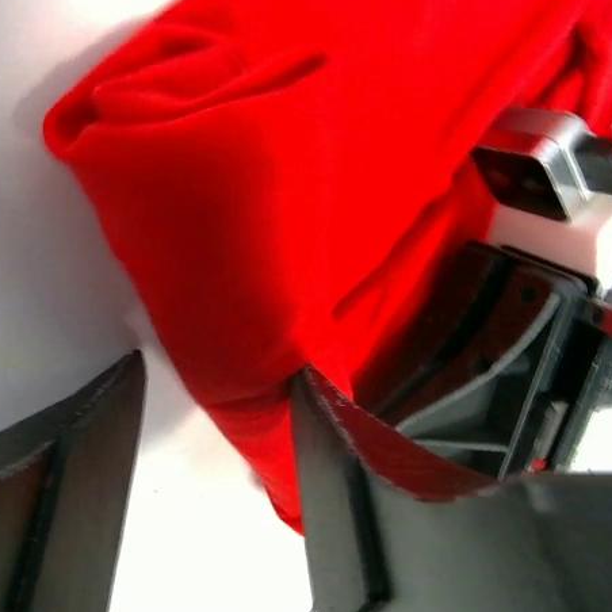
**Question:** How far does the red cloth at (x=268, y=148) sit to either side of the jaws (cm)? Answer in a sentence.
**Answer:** Measured left/right from the fingertips, the red cloth at (x=268, y=148) sits 1.2 cm right.

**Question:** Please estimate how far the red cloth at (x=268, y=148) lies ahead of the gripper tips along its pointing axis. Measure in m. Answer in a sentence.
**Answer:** Depth-wise, along the approach, the red cloth at (x=268, y=148) lies in front of the fingers by 0.015 m.

